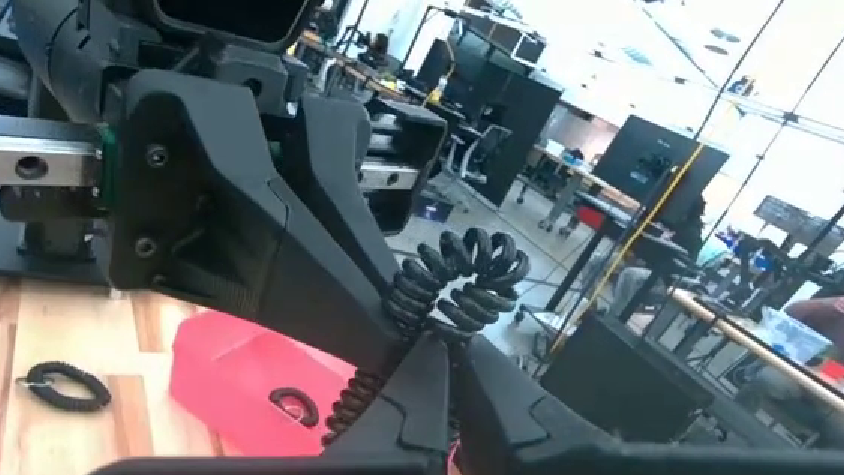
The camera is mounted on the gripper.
> Am I right that the black spring keychain @ x=38, y=381 is wider than 5 centimetres? Write 1 for yes and 0 for no.
0
> Please give distance of the pink bin @ x=278, y=373 from the black spring keychain @ x=38, y=381. (Unit: centimetres) Roughly is fine. Say it as you would aloud.
Twenty-one centimetres
> The pink bin and the black spring keychain @ x=38, y=381: which one is nearer to the camera?
The black spring keychain
> how long the black spring keychain @ x=38, y=381 is? (Unit: centimetres) Roughly is fine. Say it as you would aloud.
Six centimetres
